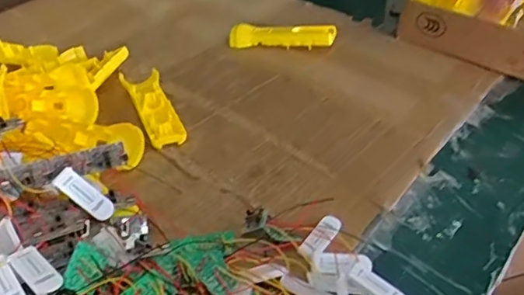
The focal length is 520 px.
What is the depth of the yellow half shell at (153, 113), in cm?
66.9
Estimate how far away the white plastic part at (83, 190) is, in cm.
47.2
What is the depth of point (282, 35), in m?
0.80
